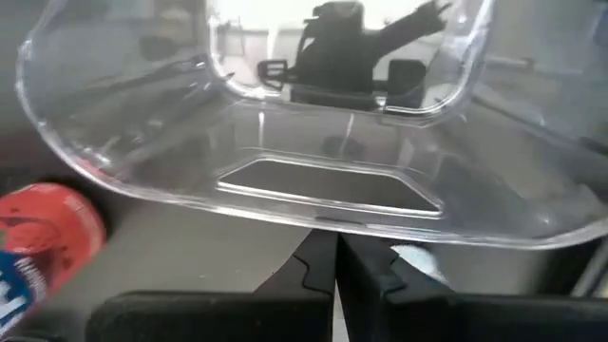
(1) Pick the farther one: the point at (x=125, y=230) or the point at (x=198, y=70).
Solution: The point at (x=125, y=230)
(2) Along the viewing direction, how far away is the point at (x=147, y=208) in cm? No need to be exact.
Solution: 23 cm
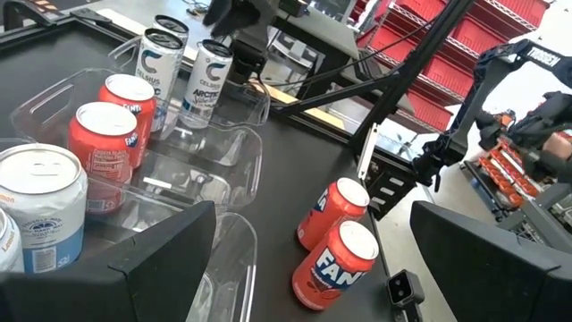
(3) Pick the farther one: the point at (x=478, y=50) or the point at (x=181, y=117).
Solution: The point at (x=478, y=50)
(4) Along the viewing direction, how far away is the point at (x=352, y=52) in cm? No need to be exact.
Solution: 117 cm
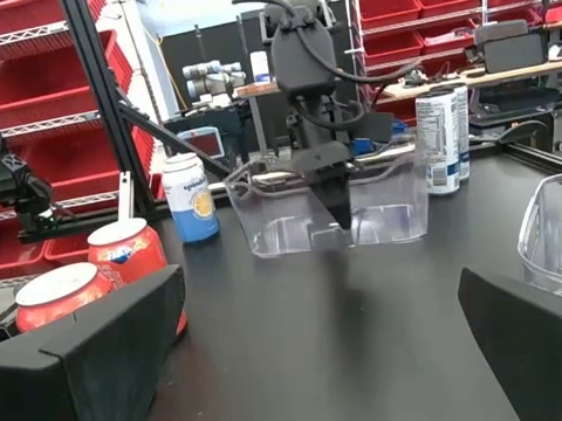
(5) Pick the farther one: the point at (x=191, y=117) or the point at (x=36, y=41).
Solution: The point at (x=191, y=117)
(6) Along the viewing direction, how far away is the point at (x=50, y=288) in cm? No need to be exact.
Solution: 27 cm
